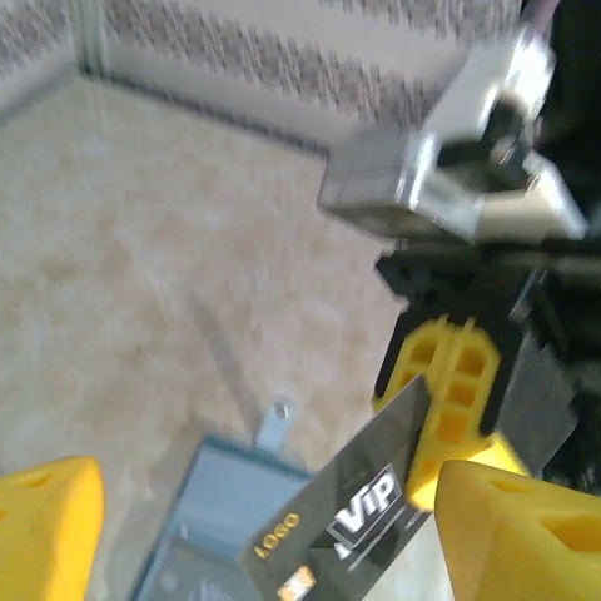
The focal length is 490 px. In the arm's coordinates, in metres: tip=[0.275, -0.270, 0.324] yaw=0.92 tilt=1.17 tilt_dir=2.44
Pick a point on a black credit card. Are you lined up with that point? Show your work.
Black credit card: pixel (331, 544)
Where the gripper would land if lowered vertically: (243, 555)
Error right in the picture ≈ 0.028 m
Error up in the picture ≈ 0.008 m
Picture right, in the arm's axes = (cos(yaw), sin(yaw)) = (cos(0.92), sin(0.92)) = (0.606, 0.796)
Picture up, in the arm's axes = (-sin(yaw), cos(yaw)) = (-0.796, 0.606)
Move = error right * picture right + error up * picture up = 0.028 * (0.606, 0.796) + 0.008 * (-0.796, 0.606) = (0.011, 0.027) m
Goal = tip + move = (0.275, -0.270) + (0.011, 0.027) = (0.286, -0.243) m
Length of the move = sqrt(0.011^2 + 0.027^2) = 0.029 m
Lined up (within 0.02 m)? 0.029 >= 0.02, so no
